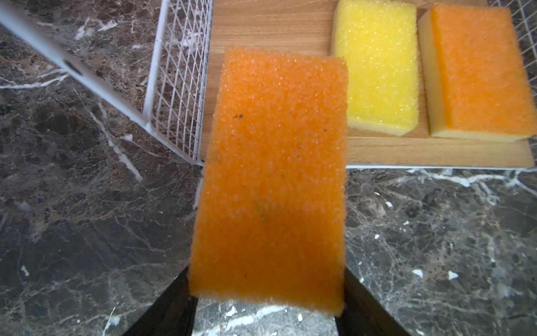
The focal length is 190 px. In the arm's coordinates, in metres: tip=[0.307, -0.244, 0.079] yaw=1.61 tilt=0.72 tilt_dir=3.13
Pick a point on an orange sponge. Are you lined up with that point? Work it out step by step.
Orange sponge: at (267, 253)
Where the gripper would land, going straight down: (261, 271)
Error right in the picture ≈ 0.001 m
Error up in the picture ≈ 0.011 m
Picture right, in the arm's axes = (cos(yaw), sin(yaw)) = (cos(1.61), sin(1.61)) = (-0.039, 0.999)
Picture up, in the arm's axes = (-sin(yaw), cos(yaw)) = (-0.999, -0.039)
Move = error right × picture right + error up × picture up = 0.001 × (-0.039, 0.999) + 0.011 × (-0.999, -0.039) = (-0.011, 0.001) m
Goal = tip + move = (0.307, -0.244) + (-0.011, 0.001) = (0.296, -0.243) m
Length of the move = √((-0.011)² + 0.001²) = 0.011 m
Lined up (within 0.02 m)? 0.011 < 0.02, so yes
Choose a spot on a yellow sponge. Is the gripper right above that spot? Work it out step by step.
Yellow sponge: at (373, 39)
Where the gripper would land, going straight down: (261, 271)
Error right in the picture ≈ 0.100 m
Error up in the picture ≈ 0.163 m
Picture right, in the arm's axes = (cos(yaw), sin(yaw)) = (cos(1.61), sin(1.61)) = (-0.039, 0.999)
Picture up, in the arm's axes = (-sin(yaw), cos(yaw)) = (-0.999, -0.039)
Move = error right × picture right + error up × picture up = 0.100 × (-0.039, 0.999) + 0.163 × (-0.999, -0.039) = (-0.167, 0.094) m
Goal = tip + move = (0.307, -0.244) + (-0.167, 0.094) = (0.140, -0.150) m
Length of the move = √((-0.167)² + 0.094²) = 0.192 m
Lined up (within 0.02 m)? 0.192 ≥ 0.02, so no
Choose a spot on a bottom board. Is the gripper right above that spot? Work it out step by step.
Bottom board: at (289, 26)
Where the gripper would land, going straight down: (261, 271)
Error right in the picture ≈ 0.033 m
Error up in the picture ≈ 0.198 m
Picture right, in the arm's axes = (cos(yaw), sin(yaw)) = (cos(1.61), sin(1.61)) = (-0.039, 0.999)
Picture up, in the arm's axes = (-sin(yaw), cos(yaw)) = (-0.999, -0.039)
Move = error right × picture right + error up × picture up = 0.033 × (-0.039, 0.999) + 0.198 × (-0.999, -0.039) = (-0.199, 0.025) m
Goal = tip + move = (0.307, -0.244) + (-0.199, 0.025) = (0.108, -0.219) m
Length of the move = √((-0.199)² + 0.025²) = 0.201 m
Lined up (within 0.02 m)? 0.201 ≥ 0.02, so no
